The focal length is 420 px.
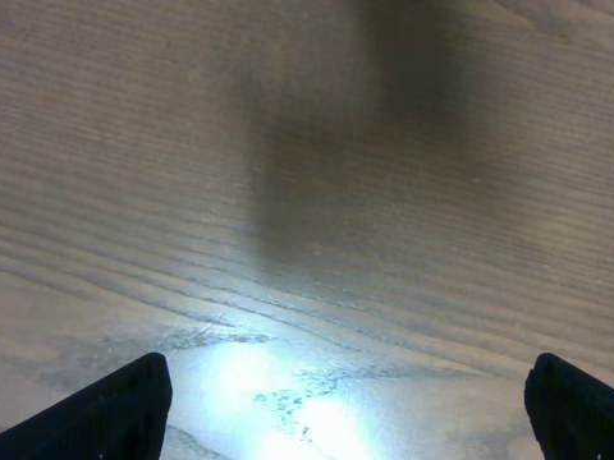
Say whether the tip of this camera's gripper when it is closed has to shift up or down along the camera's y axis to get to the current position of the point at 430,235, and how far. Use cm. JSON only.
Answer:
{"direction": "up", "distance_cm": 3.1}

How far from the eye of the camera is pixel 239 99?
20.9 cm

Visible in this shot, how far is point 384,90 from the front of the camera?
8.14 inches

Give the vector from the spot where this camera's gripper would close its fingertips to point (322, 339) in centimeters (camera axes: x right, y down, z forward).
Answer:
(0.0, 2.1, 11.5)

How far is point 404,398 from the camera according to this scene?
0.209 meters

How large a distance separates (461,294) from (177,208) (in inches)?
5.87

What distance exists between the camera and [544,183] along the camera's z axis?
205mm

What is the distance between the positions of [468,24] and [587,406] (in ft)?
0.643

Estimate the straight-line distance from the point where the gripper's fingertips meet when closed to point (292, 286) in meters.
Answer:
0.116

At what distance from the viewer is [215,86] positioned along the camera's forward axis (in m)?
0.209

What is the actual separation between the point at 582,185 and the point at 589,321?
72 millimetres

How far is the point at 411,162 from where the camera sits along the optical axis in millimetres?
207

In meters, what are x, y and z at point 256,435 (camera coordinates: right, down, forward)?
(-0.025, 0.104, 0.212)

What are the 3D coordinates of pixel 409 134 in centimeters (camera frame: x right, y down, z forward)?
(5.2, -4.8, 20.7)

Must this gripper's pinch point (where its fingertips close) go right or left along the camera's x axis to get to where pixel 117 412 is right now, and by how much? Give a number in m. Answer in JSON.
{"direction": "left", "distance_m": 0.043}

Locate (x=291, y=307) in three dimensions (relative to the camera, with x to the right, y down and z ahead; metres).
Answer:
(-0.007, 0.039, 0.210)

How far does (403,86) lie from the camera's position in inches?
8.13

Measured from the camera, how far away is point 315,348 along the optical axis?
21.0cm

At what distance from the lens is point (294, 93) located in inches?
8.19

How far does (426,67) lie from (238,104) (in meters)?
0.097

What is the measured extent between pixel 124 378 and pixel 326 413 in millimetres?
148

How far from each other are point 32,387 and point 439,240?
0.213m
